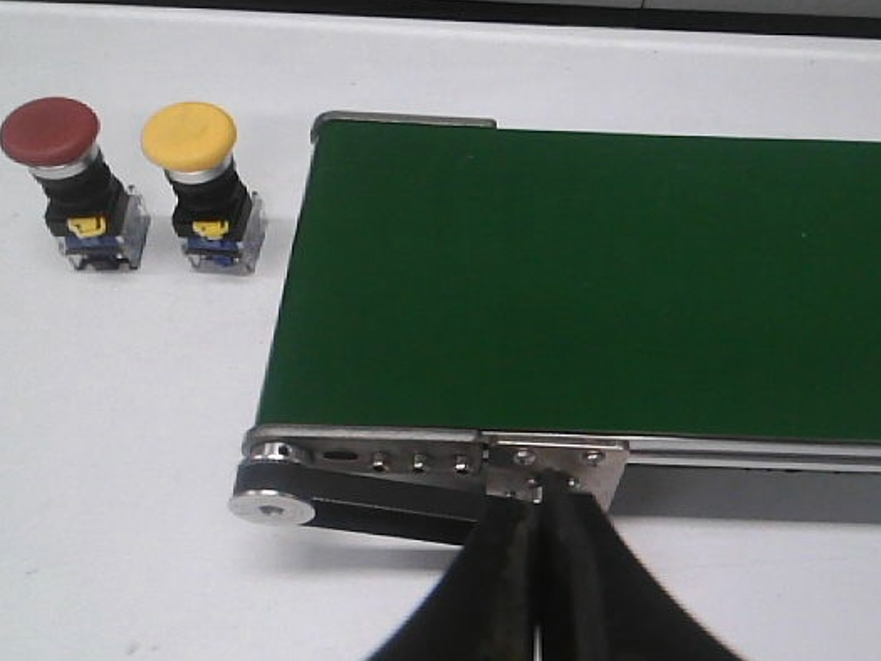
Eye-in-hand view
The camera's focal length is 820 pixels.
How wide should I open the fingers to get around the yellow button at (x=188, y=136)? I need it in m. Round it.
I'd say 0.04m.
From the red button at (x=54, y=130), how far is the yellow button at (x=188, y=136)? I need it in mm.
I'd say 53mm.
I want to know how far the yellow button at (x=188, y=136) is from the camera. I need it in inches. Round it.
14in, roughly.
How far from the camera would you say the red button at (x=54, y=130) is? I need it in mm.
Somewhere near 341mm.
